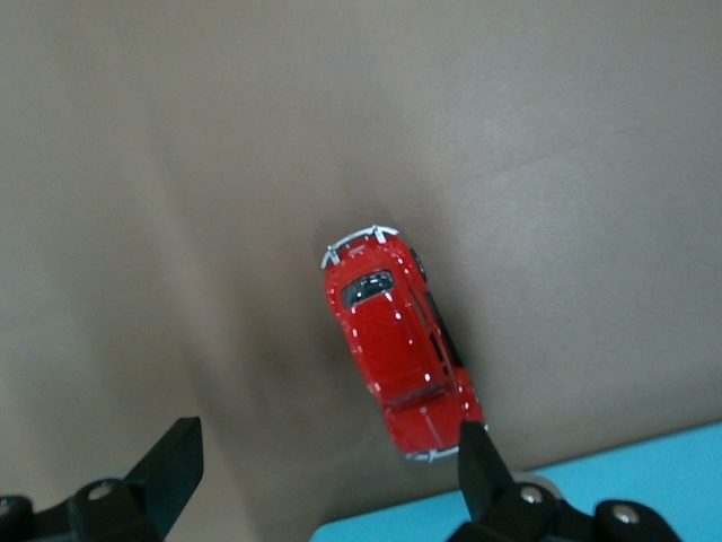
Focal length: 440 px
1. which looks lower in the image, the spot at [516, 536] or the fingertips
the spot at [516, 536]
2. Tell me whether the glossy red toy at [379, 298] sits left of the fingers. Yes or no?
no
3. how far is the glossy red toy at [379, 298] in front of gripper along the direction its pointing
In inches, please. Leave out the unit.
1.0
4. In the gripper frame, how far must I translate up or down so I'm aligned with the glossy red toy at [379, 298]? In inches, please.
1.8 up
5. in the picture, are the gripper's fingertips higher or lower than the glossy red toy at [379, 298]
lower
